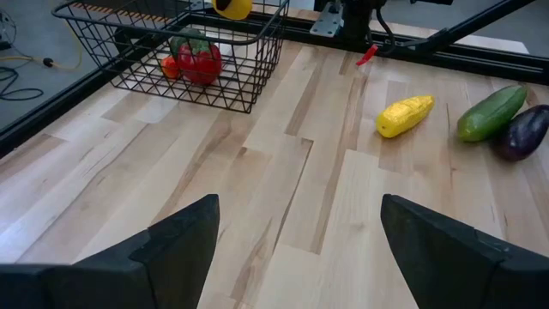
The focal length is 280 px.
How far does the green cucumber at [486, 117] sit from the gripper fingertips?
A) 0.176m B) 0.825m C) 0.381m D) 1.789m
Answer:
C) 0.381m
